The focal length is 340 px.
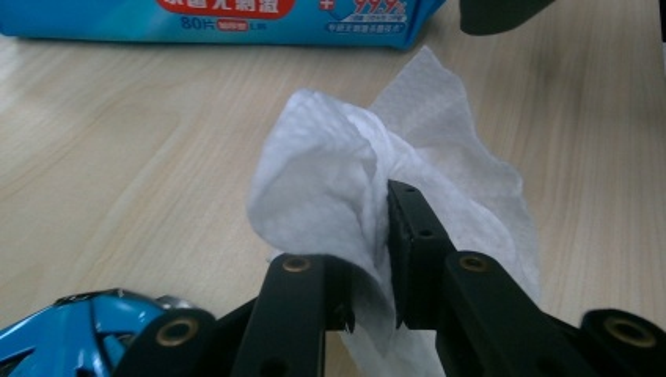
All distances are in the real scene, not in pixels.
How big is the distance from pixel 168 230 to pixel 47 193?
46 millimetres

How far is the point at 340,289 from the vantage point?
2.87 inches

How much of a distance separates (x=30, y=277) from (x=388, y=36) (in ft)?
0.579

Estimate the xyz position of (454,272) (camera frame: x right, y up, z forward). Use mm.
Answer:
(22, -15, 62)

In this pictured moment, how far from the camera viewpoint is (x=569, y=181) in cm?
16.7

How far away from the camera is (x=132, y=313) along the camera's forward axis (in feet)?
0.321

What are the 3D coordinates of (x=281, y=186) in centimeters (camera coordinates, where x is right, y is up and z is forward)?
(-1.2, 0.1, 7.8)

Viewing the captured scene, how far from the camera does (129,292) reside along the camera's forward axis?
106 mm

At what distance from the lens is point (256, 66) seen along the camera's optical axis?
16.5 centimetres

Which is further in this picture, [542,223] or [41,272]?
[542,223]

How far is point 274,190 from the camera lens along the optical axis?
78mm

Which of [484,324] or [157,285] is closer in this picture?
[484,324]

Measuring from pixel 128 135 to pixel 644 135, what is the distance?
0.263 meters

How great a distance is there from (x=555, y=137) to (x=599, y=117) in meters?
0.037

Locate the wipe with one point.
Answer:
(369, 179)

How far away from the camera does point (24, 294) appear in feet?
0.361

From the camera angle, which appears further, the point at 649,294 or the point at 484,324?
the point at 649,294

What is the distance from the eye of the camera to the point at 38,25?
0.471 ft
